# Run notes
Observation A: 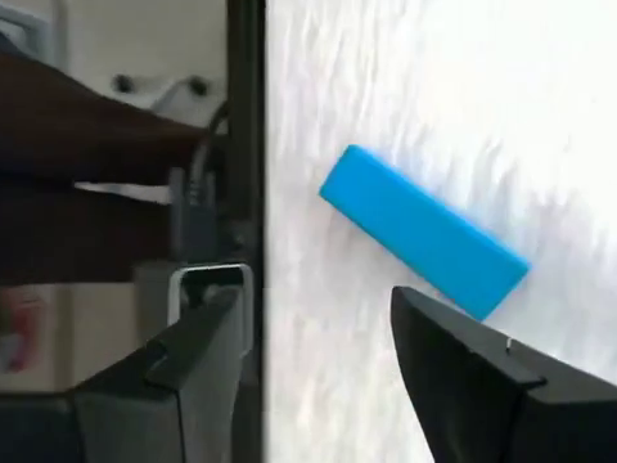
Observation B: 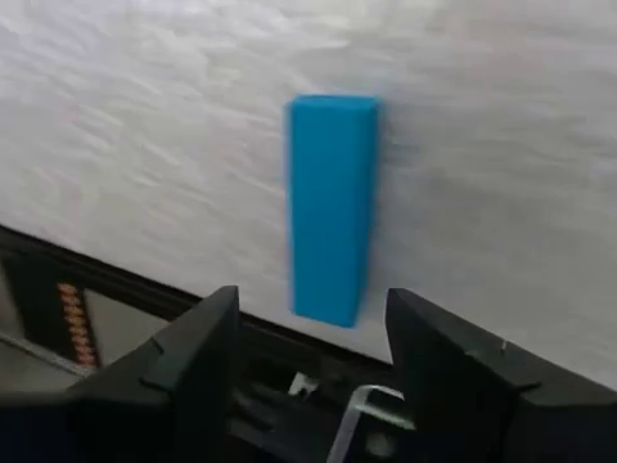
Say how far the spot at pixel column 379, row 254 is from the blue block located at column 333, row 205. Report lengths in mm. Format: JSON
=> {"estimate_mm": 31}
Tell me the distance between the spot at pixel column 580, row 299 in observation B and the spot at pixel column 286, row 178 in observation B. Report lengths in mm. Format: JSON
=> {"estimate_mm": 100}
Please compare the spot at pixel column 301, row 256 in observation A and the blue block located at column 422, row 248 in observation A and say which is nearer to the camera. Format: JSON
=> {"estimate": "blue block located at column 422, row 248 in observation A"}
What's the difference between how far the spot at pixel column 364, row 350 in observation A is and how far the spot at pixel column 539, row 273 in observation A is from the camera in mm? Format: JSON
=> {"estimate_mm": 34}
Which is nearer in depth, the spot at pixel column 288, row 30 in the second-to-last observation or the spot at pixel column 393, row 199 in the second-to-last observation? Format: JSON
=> {"estimate": "spot at pixel column 393, row 199 in the second-to-last observation"}
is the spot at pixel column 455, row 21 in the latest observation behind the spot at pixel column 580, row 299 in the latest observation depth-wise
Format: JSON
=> {"estimate": false}
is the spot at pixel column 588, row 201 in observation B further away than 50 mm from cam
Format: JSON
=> {"estimate": true}
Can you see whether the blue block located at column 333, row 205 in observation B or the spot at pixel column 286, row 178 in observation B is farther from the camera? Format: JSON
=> {"estimate": "spot at pixel column 286, row 178 in observation B"}
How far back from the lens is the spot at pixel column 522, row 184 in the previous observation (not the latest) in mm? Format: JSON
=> {"estimate_mm": 146}
